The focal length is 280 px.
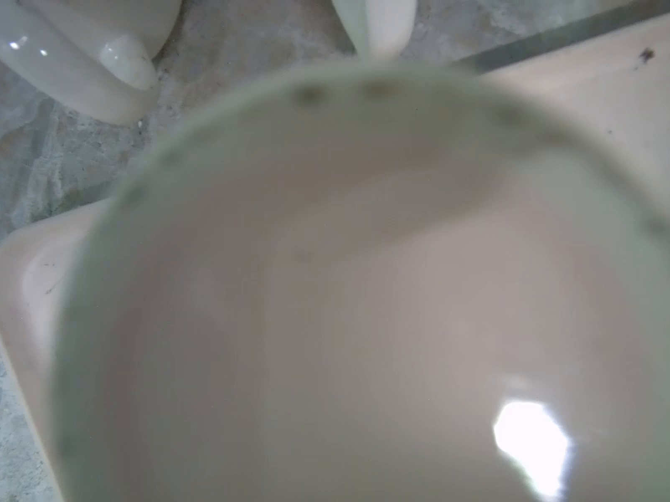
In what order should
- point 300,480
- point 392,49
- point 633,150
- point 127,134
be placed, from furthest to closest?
point 127,134 → point 633,150 → point 392,49 → point 300,480

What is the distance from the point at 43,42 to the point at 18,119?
104 millimetres

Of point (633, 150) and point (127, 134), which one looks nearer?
point (633, 150)

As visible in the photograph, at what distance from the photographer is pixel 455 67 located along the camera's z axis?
0.113m

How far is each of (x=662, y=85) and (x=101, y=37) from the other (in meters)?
0.198

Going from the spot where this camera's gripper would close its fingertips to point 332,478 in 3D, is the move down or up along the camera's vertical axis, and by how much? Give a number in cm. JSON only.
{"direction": "down", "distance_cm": 4.5}

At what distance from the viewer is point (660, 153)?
4.20 inches

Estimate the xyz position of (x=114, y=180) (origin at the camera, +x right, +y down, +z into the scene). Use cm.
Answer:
(-10.2, -3.0, 13.3)

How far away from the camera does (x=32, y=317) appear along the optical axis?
14.0cm

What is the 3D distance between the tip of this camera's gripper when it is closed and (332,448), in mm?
48

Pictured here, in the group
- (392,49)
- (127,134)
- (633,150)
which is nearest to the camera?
(392,49)

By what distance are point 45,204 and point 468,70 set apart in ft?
0.654

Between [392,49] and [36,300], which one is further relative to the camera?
[36,300]

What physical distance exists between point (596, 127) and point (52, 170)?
23.5cm

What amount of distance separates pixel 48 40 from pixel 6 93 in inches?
4.31

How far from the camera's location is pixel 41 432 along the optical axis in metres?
0.137

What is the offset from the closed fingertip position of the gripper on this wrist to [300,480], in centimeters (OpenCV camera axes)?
(-0.9, -0.5, -3.0)

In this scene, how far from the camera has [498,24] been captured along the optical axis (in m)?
0.111

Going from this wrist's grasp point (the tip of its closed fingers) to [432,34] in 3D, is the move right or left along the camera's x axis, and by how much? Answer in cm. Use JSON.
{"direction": "right", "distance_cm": 3.8}

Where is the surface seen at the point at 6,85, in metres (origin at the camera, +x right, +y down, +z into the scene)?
(-0.151, -0.072, 0.134)

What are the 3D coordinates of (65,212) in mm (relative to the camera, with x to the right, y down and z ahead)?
(-117, -16, 125)

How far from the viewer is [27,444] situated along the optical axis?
0.154 meters

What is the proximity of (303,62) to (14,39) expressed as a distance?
3.31 inches

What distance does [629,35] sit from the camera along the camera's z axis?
100 millimetres

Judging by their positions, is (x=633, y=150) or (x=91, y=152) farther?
(x=91, y=152)

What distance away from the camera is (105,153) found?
132 mm

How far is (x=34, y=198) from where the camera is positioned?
13.8 centimetres
